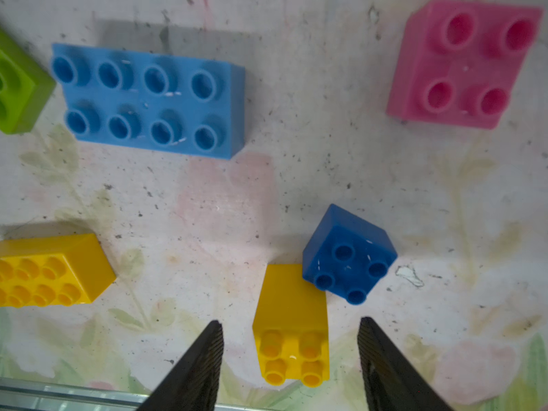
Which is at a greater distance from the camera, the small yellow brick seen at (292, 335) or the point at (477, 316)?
The point at (477, 316)

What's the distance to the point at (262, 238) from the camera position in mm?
126 millimetres

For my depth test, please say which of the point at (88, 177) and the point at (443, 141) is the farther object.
The point at (88, 177)

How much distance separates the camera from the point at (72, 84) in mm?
83 millimetres

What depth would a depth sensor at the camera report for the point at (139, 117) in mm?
90 millimetres

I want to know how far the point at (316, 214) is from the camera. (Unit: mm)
115 millimetres

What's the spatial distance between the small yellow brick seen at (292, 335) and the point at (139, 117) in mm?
100 millimetres

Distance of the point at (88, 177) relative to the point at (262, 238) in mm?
96 millimetres

